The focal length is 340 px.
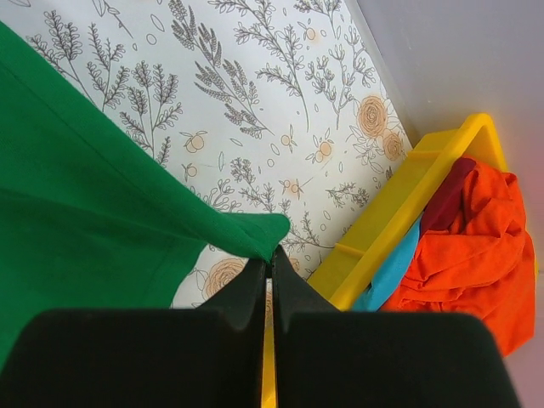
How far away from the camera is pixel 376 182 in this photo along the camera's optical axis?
330 millimetres

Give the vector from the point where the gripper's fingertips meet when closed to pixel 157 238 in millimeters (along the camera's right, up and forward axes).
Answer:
(-72, 0, 63)

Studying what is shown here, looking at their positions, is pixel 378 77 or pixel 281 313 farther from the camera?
pixel 378 77

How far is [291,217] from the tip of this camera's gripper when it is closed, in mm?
133

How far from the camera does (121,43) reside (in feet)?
0.66

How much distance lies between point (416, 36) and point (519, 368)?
36.0cm

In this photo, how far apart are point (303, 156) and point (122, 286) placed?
0.550 ft

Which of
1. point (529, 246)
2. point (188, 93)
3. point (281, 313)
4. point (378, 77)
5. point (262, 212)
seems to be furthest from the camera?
point (529, 246)

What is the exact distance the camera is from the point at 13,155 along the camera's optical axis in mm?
168

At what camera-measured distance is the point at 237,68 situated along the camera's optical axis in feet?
0.79

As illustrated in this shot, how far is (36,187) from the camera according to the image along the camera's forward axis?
0.17m

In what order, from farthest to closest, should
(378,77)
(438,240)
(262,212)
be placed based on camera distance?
(378,77), (438,240), (262,212)

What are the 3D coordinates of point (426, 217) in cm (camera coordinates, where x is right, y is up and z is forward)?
(11.8, -0.7, 25.4)

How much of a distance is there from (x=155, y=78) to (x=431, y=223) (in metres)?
0.22

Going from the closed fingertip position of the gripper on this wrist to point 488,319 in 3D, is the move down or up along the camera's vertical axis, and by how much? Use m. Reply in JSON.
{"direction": "down", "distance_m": 0.091}

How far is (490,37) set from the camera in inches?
10.44

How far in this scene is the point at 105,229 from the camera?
0.20 meters

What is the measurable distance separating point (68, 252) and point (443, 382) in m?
0.21

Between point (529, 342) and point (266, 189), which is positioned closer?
point (266, 189)

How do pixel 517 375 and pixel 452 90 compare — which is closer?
pixel 452 90

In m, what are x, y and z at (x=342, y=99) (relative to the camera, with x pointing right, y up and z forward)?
(0.063, 0.096, 0.296)

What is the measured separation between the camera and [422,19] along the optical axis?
0.951 ft

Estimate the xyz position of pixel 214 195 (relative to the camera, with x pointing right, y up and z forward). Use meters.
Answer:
(-0.042, 0.009, 0.242)

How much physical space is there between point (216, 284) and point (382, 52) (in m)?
0.26

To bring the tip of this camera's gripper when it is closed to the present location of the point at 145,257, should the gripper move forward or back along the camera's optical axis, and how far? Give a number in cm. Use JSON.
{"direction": "forward", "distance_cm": 6.4}

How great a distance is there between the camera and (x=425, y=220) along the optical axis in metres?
0.25

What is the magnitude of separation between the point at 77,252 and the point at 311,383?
20.4 centimetres
